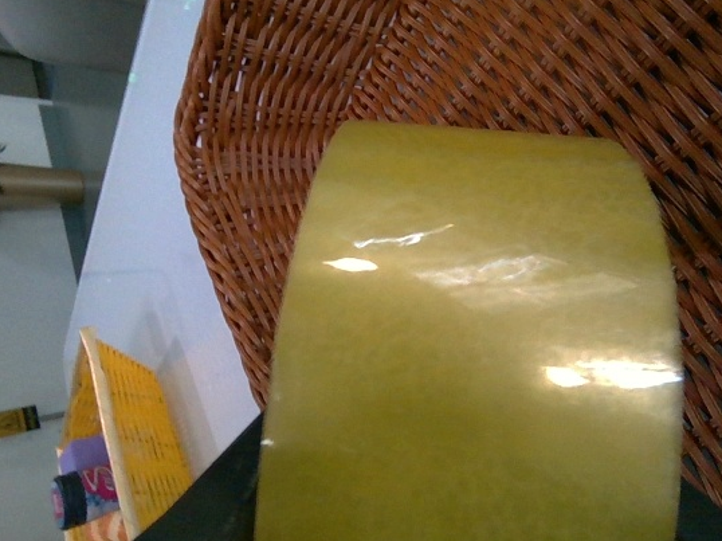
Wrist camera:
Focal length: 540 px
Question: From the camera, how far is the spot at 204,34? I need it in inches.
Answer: 8.7 inches

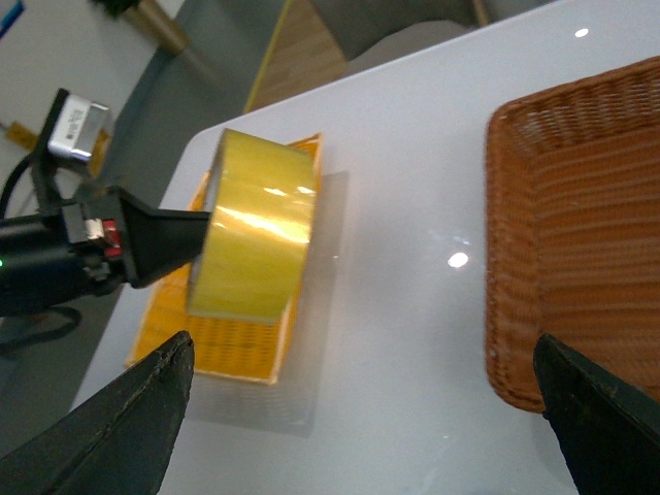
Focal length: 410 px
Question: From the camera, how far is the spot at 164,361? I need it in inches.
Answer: 3.3 inches

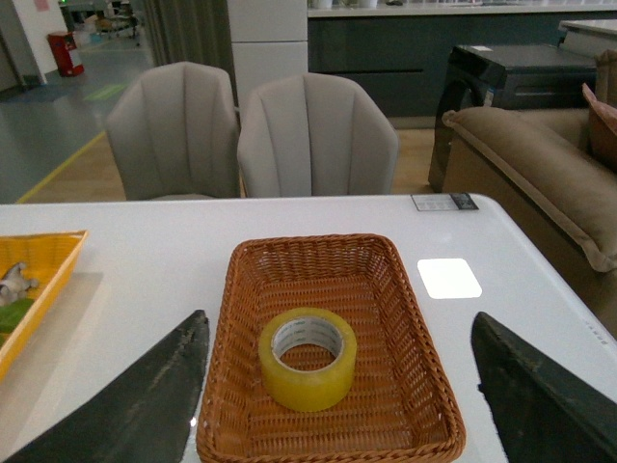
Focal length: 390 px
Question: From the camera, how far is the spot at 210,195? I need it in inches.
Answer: 56.9 inches

